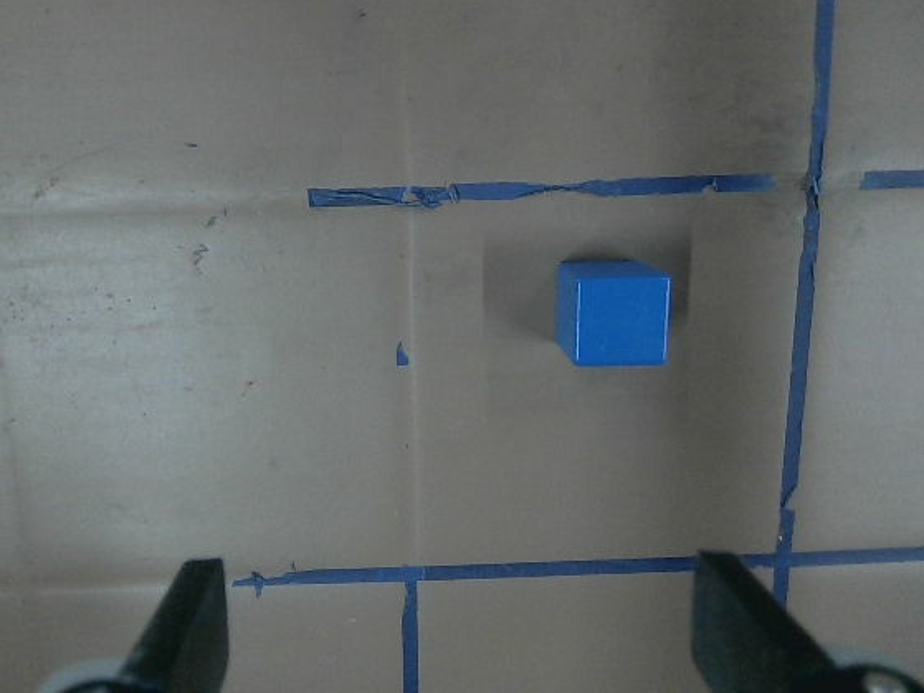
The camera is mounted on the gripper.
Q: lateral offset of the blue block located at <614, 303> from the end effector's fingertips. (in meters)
Something like 0.100 meters right.
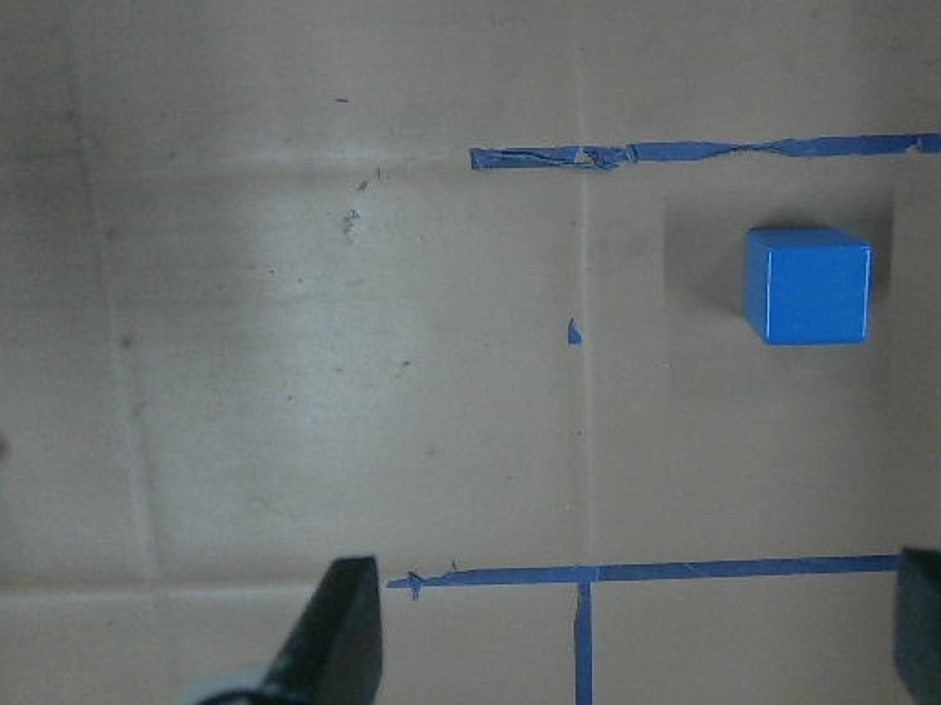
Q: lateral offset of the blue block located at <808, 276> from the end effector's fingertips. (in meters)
Something like 0.100 meters right.
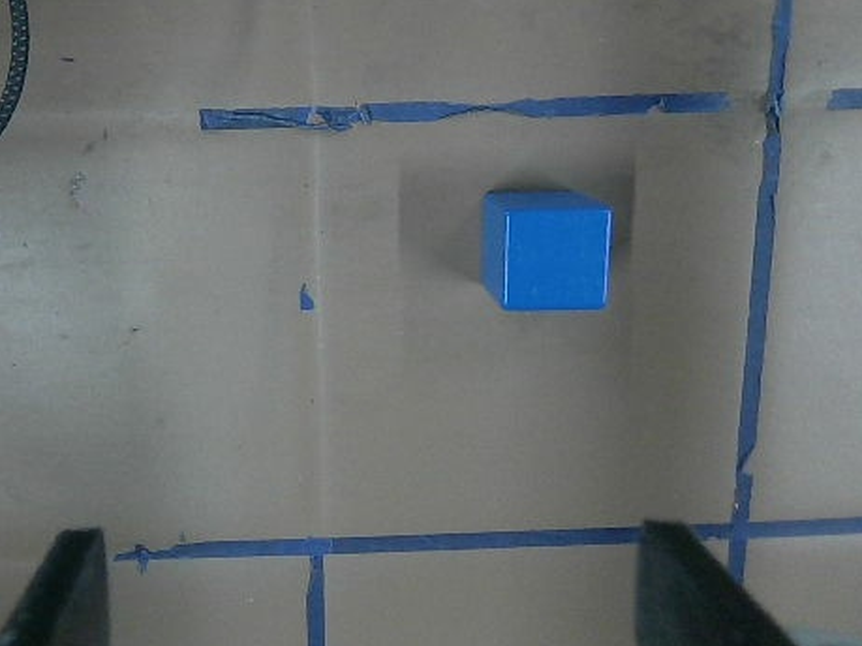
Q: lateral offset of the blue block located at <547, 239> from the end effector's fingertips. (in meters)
Something like 0.100 meters right.
